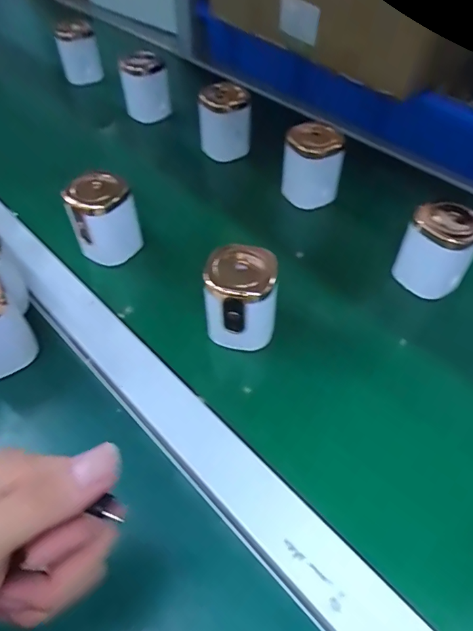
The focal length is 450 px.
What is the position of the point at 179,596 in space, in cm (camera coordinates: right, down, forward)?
(-4.7, 23.1, 36.8)

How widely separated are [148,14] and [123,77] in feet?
1.007

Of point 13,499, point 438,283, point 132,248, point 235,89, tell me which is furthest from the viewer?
point 235,89

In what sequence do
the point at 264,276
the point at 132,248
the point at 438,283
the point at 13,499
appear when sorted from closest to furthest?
the point at 13,499 → the point at 264,276 → the point at 438,283 → the point at 132,248

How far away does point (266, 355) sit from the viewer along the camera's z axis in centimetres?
45.7

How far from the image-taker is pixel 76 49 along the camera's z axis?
73.5 centimetres

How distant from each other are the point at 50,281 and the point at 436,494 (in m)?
0.422

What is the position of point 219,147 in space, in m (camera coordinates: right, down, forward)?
(-0.021, -0.209, 0.557)

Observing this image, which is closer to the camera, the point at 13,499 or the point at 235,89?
the point at 13,499

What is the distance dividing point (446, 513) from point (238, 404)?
230mm

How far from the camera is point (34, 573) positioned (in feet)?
0.597

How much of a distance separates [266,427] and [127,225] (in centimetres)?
24.1

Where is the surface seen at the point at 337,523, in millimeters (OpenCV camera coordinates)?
(100, 205, 441)

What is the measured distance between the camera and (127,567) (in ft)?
1.098

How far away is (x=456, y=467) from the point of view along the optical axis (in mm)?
447

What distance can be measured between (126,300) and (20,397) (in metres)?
0.153

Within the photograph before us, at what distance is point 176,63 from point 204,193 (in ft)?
0.631

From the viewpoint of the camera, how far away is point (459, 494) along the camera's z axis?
440mm

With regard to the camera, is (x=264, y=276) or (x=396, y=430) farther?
(x=396, y=430)

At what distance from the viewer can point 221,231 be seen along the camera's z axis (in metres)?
0.655

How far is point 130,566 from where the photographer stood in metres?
0.336

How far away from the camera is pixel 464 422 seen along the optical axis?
45.5 cm

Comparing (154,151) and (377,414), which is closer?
(377,414)
